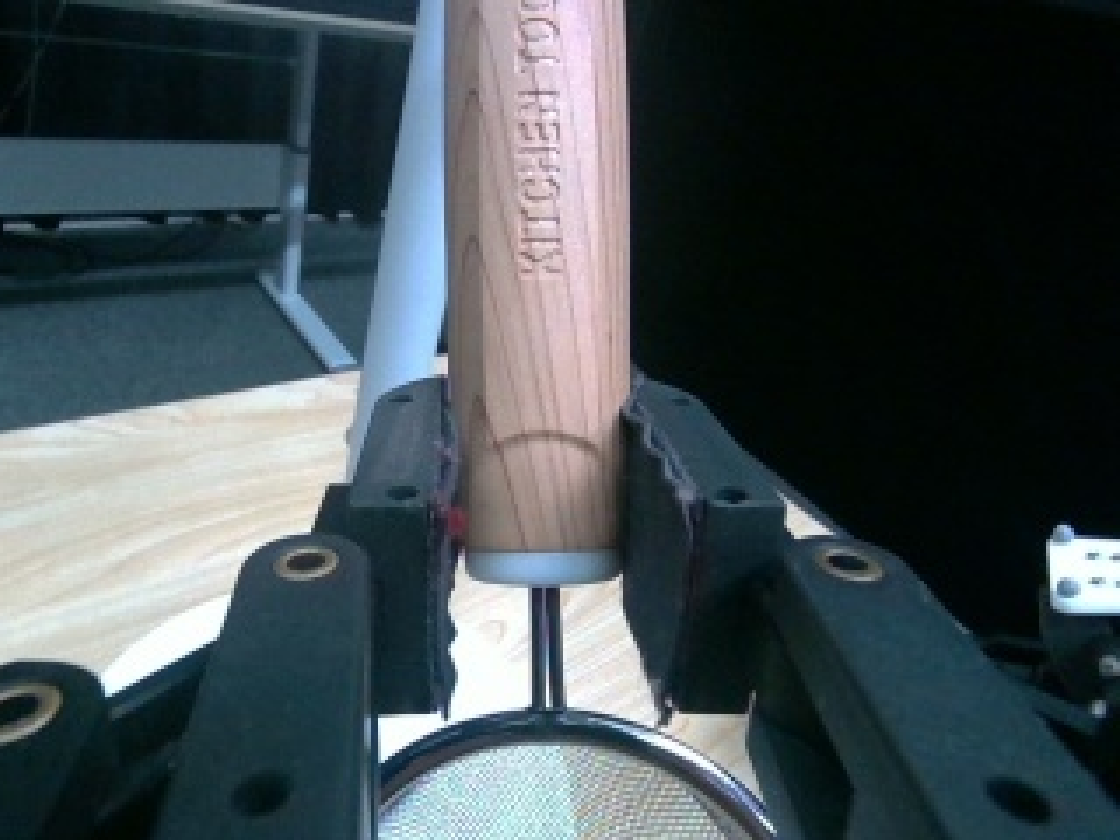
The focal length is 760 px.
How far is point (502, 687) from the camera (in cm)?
36.4
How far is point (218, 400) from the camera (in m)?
0.523
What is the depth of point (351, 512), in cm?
7.7
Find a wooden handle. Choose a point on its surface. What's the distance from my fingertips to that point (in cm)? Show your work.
Where the fingertips would meet: pixel (530, 434), depth ≈ 11.2 cm
Wooden handle: pixel (537, 50), depth ≈ 9.6 cm
Ahead = object depth - fingertip depth = 9.6 - 11.2 = -1.6 cm
Right of the fingertips ≈ 0.0 cm
Down from the fingertips ≈ -4.9 cm
Straight-line distance = √(ahead² + right² + down²) = √((-1.6)² + 0.0² + (-4.9)²) = 5.2 cm
